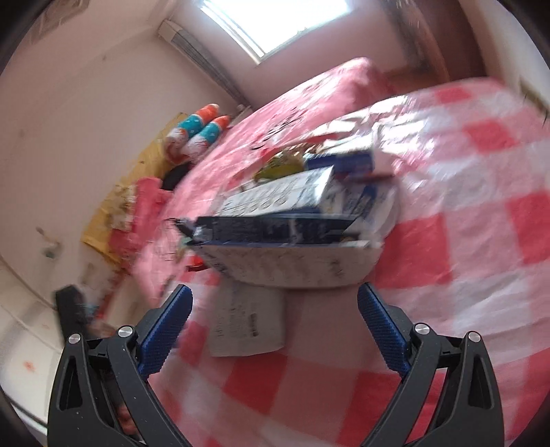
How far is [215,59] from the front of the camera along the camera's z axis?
216.0 cm

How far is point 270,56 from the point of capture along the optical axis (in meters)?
1.963

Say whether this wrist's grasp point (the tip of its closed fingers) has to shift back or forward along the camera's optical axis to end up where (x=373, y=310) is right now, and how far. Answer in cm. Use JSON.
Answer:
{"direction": "back", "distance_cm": 4.1}

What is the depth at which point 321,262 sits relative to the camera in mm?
128

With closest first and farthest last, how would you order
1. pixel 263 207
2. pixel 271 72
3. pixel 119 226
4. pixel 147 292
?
1. pixel 263 207
2. pixel 147 292
3. pixel 119 226
4. pixel 271 72

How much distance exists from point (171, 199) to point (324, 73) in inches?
62.64

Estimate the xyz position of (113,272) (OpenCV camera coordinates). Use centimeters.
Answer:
(-167.7, 45.9, 165.9)

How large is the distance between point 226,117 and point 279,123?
4.791 ft

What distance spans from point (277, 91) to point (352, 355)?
2.926 metres

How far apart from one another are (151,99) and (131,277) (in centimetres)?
210.4

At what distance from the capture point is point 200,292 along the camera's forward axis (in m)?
0.279

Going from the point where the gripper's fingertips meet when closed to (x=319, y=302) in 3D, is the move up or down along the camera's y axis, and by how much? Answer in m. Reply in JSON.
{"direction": "down", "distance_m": 0.021}

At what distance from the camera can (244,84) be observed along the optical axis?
2.434 meters

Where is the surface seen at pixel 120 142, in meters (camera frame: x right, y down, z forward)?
(-1.732, -0.943, 1.737)

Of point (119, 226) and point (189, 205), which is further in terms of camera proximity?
point (119, 226)

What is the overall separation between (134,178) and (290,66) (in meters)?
2.201

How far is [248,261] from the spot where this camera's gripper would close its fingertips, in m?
0.033

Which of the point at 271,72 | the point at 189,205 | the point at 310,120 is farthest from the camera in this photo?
the point at 271,72

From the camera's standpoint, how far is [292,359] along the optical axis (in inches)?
5.38

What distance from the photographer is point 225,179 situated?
902 mm

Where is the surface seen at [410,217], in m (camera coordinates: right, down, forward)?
(0.105, -0.008, 0.143)

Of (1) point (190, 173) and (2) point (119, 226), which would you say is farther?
(1) point (190, 173)

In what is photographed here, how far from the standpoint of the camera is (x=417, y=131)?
18.6cm

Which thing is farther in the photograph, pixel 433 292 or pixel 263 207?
pixel 263 207

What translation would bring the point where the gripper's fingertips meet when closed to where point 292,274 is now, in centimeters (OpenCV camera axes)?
(1.0, -0.4, 1.9)

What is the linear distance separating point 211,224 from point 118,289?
191.2 centimetres

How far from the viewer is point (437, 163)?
0.148m
